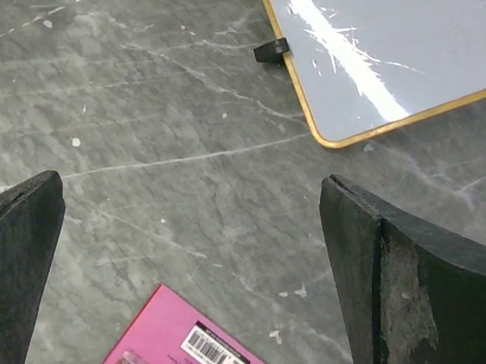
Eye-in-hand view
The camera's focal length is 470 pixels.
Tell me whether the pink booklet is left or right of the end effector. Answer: left
